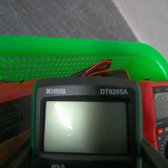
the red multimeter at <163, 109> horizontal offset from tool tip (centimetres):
right by 12.0
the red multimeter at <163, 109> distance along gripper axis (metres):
0.057
